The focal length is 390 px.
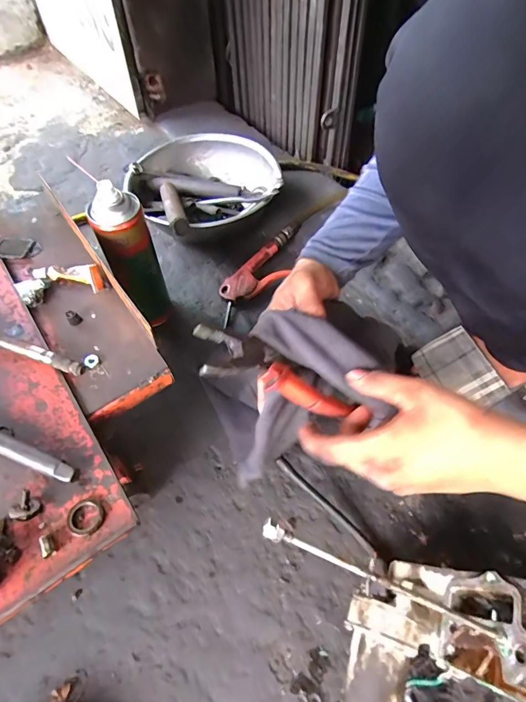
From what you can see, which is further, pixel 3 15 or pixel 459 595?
pixel 3 15

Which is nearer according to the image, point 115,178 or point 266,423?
point 266,423

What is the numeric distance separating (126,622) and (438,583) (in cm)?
31.4

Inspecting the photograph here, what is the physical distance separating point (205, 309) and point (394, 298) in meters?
0.297

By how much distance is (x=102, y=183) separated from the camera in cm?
44.6

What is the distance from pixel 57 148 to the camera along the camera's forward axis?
906mm

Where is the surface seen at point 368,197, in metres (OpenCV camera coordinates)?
(0.112, -0.163, 0.417)

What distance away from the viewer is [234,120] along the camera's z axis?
95.2 centimetres

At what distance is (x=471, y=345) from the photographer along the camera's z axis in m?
0.483

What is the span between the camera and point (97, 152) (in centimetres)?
93.1

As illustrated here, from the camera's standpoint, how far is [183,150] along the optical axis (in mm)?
766

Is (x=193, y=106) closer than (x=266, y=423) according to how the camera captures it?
No

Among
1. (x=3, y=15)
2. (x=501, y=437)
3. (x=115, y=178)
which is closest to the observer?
(x=501, y=437)

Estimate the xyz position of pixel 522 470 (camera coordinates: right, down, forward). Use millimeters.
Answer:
(166, 76, 251)

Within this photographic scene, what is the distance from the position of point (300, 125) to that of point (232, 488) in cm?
78.3

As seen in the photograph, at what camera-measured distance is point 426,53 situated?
7.47 inches

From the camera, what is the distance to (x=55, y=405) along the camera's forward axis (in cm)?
36.3

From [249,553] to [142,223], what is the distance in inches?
16.11

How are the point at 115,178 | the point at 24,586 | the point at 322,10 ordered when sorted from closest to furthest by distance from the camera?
the point at 24,586 → the point at 322,10 → the point at 115,178

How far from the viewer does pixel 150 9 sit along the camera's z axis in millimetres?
814

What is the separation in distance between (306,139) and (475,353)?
63.3 centimetres

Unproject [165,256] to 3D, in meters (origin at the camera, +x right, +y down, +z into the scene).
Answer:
(-0.176, -0.170, 0.710)

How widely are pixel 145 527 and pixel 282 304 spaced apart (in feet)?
0.996
